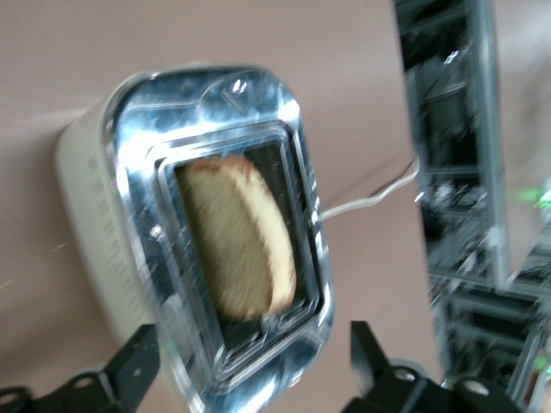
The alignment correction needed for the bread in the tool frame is 0.9 centimetres to the left and 3.6 centimetres up.
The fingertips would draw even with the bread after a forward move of 3.4 centimetres.
